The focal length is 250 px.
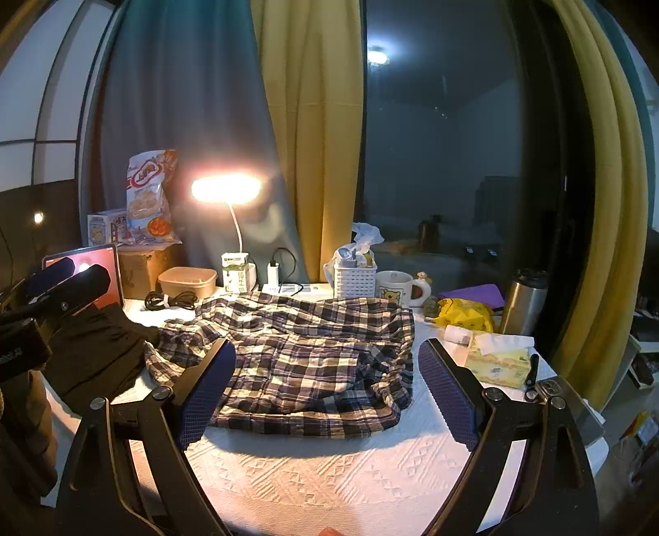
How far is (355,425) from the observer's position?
0.258m

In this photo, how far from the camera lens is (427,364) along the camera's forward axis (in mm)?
99

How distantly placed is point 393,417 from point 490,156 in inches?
28.77

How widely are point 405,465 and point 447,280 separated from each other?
586 millimetres

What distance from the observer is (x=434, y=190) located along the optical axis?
64.9cm

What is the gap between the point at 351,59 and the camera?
1.187ft

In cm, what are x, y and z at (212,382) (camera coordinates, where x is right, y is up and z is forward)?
(-4.7, -4.7, 9.1)

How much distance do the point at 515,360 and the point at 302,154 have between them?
0.596 m

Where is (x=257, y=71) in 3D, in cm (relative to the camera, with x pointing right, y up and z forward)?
(-14.8, 43.8, 42.1)

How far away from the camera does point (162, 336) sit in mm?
374

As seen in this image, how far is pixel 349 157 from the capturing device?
51.1 cm

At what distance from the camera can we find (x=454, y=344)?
428 mm

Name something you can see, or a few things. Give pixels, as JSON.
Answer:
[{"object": "black garment", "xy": [95, 354]}]

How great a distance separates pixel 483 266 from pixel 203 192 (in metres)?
0.823

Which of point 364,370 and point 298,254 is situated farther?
point 298,254

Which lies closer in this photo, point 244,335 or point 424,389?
point 424,389

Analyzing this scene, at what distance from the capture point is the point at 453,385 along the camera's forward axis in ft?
0.247

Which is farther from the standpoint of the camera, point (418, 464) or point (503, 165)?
point (503, 165)
